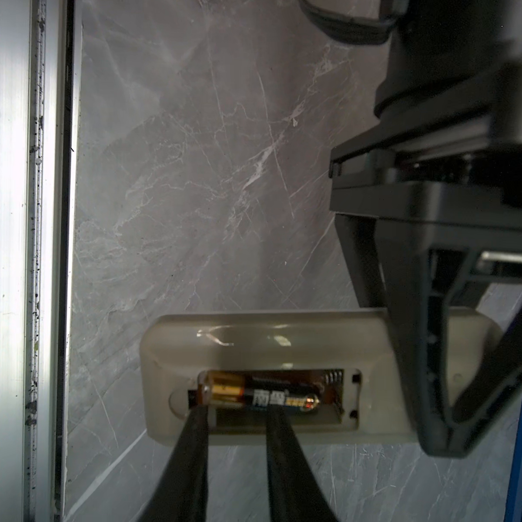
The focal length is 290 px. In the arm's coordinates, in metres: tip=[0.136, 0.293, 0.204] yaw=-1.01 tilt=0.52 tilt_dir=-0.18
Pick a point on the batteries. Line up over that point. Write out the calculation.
Batteries: pixel (265, 397)
Spot straight below the gripper: (234, 411)
Offset right in the image ≈ 0.010 m
Offset up in the image ≈ 0.004 m
Image right, in the arm's axes = (cos(yaw), sin(yaw)) = (cos(-1.01), sin(-1.01)) = (0.532, -0.847)
Image up, in the arm's axes = (-sin(yaw), cos(yaw)) = (0.847, 0.532)
Move = offset right × image right + offset up × image up = 0.010 × (0.532, -0.847) + 0.004 × (0.847, 0.532) = (0.009, -0.006) m
New position = tip + move = (0.136, 0.293) + (0.009, -0.006) = (0.145, 0.287) m
Length of the move = √(0.009² + (-0.006)²) = 0.011 m
Lined up already (within 0.02 m)? 0.011 < 0.02, so yes
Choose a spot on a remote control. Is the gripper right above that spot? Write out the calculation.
Remote control: pixel (265, 344)
Spot straight below the gripper: (234, 411)
Offset right in the image ≈ 0.011 m
Offset up in the image ≈ 0.021 m
Image right, in the arm's axes = (cos(yaw), sin(yaw)) = (cos(-1.01), sin(-1.01)) = (0.532, -0.847)
Image up, in the arm's axes = (-sin(yaw), cos(yaw)) = (0.847, 0.532)
Move = offset right × image right + offset up × image up = 0.011 × (0.532, -0.847) + 0.021 × (0.847, 0.532) = (0.024, 0.002) m
New position = tip + move = (0.136, 0.293) + (0.024, 0.002) = (0.160, 0.295) m
Length of the move = √(0.024² + 0.002²) = 0.024 m
Lined up (within 0.02 m)? 0.024 ≥ 0.02, so no
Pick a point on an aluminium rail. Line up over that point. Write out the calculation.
Aluminium rail: pixel (16, 226)
Spot straight below the gripper: (234, 411)
Offset right in the image ≈ -0.112 m
Offset up in the image ≈ 0.057 m
Image right, in the arm's axes = (cos(yaw), sin(yaw)) = (cos(-1.01), sin(-1.01)) = (0.532, -0.847)
Image up, in the arm's axes = (-sin(yaw), cos(yaw)) = (0.847, 0.532)
Move = offset right × image right + offset up × image up = -0.112 × (0.532, -0.847) + 0.057 × (0.847, 0.532) = (-0.011, 0.125) m
New position = tip + move = (0.136, 0.293) + (-0.011, 0.125) = (0.125, 0.418) m
Length of the move = √((-0.011)² + 0.125²) = 0.125 m
Lined up already (within 0.02 m)? 0.125 ≥ 0.02, so no
